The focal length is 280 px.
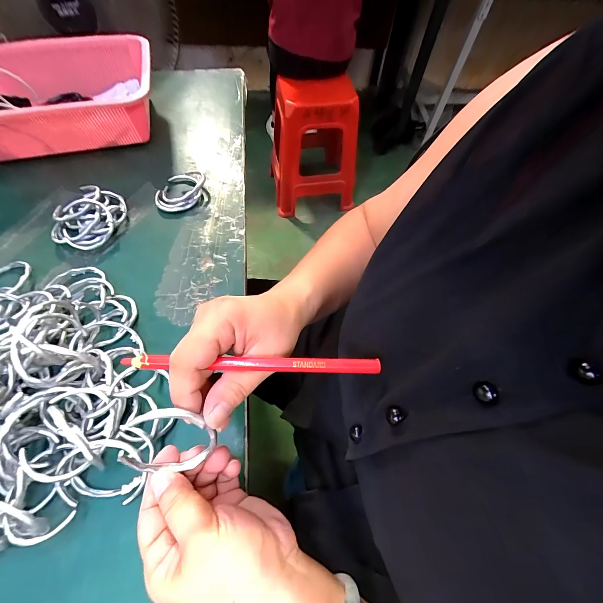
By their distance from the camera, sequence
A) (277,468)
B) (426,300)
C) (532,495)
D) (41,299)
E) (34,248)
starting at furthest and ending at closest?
(277,468) → (34,248) → (41,299) → (426,300) → (532,495)

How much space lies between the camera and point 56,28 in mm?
537

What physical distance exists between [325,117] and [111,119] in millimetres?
837

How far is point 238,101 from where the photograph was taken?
21.57 inches

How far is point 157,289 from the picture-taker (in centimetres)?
34.3

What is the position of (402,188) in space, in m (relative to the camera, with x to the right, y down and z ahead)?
(0.110, -0.124, 0.311)

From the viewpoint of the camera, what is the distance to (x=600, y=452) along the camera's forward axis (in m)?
0.111

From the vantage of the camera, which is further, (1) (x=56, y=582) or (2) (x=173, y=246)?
(2) (x=173, y=246)

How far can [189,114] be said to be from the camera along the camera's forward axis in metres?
0.529

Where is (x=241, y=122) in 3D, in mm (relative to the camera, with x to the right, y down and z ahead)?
(-111, -330, 525)

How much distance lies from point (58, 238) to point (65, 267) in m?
0.043

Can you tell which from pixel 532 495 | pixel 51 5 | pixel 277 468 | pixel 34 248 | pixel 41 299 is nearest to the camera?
pixel 532 495

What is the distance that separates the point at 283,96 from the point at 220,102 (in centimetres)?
75.8

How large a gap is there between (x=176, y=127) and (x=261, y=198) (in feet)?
3.729

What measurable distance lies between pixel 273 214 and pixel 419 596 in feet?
4.571

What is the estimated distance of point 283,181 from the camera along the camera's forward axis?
1291mm

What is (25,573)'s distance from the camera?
219mm

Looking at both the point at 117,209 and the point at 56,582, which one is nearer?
the point at 56,582

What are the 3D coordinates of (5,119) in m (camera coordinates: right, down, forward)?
(-0.391, -0.240, 0.377)

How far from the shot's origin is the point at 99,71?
0.503 metres

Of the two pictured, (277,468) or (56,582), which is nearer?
(56,582)

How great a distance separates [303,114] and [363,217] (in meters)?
0.913

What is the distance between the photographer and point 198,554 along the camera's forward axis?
15.6 centimetres
